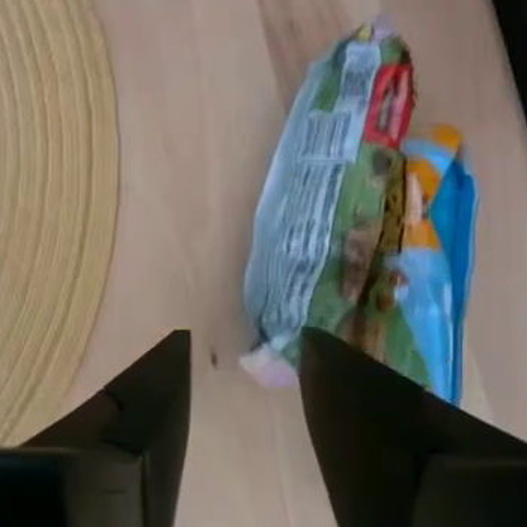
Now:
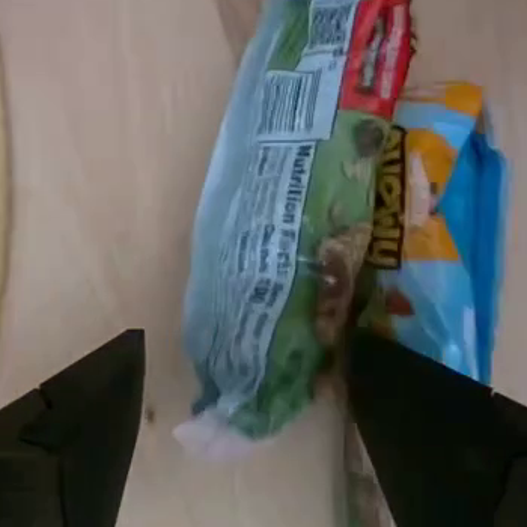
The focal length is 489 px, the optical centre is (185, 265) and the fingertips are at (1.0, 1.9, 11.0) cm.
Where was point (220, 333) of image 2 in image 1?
[270, 297]
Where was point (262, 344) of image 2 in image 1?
[305, 301]
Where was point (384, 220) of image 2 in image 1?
[390, 219]
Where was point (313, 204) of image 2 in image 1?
[342, 205]
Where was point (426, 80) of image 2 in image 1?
[424, 122]
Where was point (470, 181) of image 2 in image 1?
[452, 194]
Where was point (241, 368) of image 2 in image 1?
[288, 318]
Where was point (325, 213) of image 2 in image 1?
[351, 212]
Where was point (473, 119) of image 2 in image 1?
[454, 152]
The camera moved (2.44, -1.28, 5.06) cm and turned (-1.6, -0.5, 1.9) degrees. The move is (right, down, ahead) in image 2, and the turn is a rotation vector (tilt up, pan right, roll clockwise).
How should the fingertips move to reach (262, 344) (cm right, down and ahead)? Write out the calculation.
Same point in image 1: (305, 301)
Lens distortion: small
Corrected for the turn = (305, 301) rotated by (1.6, 0.5, -1.9) degrees = (310, 283)
Shift in y = 283 - 344 = -61 px
Pixels from centre = 283 - 265 = 18 px
Depth = (focal length * move down - pixels from centre * move ahead) / shift = (489 * (-1.28) - 18 * 5.06) / (-61) = (-625.92 - 91.08) / (-61) = -717 / (-61) = 11.8 cm
Right of the camera = (x - centre x) * depth / focal length = (262 - 185) * 11.8 / 489 = 1.9 cm
Down from the camera = (y - centre y) * depth / focal length = (344 - 265) * 11.8 / 489 = 1.9 cm
From the fingertips = (right, down, depth) - fingertips = (1.9, 1.9, 11.8) - (1.0, 1.9, 11.0) = (0.9, 0.0, 0.8) cm
Between the fingers? maybe
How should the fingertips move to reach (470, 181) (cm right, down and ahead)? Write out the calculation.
Same point in image 1: (452, 194)
Lens distortion: small
Corrected for the turn = (452, 194) rotated by (1.6, 0.5, -1.9) degrees = (456, 171)
Shift in x = 456 - 470 = -14 px
Pixels from centre = 456 - 185 = 271 px
Depth = (focal length * move right - pixels from centre * move ahead) / shift = (489 * 2.44 - 271 * 5.06) / (-14) = (1193.16 - 1371.26) / (-14) = -178.1 / (-14) = 12.7 cm
Right of the camera = (x - centre x) * depth / focal length = (470 - 185) * 12.7 / 489 = 7.4 cm
Down from the camera = (y - centre y) * depth / focal length = (181 - 265) * 12.7 / 489 = -2.2 cm
From the fingertips = (right, down, depth) - fingertips = (7.4, -2.2, 12.7) - (1.0, 1.9, 11.0) = (6.4, -4.1, 1.7) cm
Between the fingers? no
